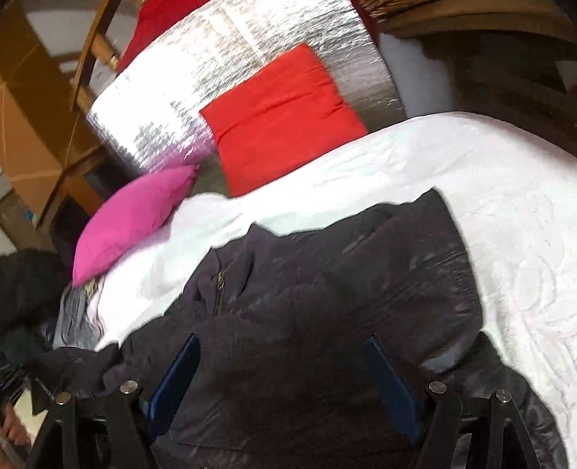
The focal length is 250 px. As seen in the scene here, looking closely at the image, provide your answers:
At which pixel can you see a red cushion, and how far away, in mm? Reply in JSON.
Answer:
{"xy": [280, 124], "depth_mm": 600}

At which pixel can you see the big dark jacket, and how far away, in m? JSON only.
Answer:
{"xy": [317, 305], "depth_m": 0.205}

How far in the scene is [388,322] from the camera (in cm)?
15.4

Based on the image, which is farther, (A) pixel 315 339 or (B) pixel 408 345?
(A) pixel 315 339

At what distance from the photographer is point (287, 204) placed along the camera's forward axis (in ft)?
1.373

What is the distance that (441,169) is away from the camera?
11.37 inches

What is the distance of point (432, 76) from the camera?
618 millimetres

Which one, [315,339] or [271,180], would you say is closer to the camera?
[315,339]

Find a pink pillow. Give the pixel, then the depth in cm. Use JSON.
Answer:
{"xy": [132, 222], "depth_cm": 46.8}

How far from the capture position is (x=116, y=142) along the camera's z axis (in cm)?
77.0

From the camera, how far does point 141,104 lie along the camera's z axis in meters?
0.700

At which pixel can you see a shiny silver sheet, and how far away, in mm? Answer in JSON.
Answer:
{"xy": [235, 54], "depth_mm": 630}

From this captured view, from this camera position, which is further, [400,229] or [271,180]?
[271,180]

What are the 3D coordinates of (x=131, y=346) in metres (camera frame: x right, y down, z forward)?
(-0.248, 0.170, 0.314)

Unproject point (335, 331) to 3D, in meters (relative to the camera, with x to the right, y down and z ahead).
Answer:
(0.036, 0.072, 0.177)

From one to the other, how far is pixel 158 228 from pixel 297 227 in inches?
12.72

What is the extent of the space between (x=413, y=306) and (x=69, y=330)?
2.614 feet

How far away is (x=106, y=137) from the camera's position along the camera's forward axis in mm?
750

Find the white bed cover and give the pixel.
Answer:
(503, 206)

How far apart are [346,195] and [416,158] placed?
128 mm

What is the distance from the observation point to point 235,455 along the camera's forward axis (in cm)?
13.0

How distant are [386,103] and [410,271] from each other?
736 mm
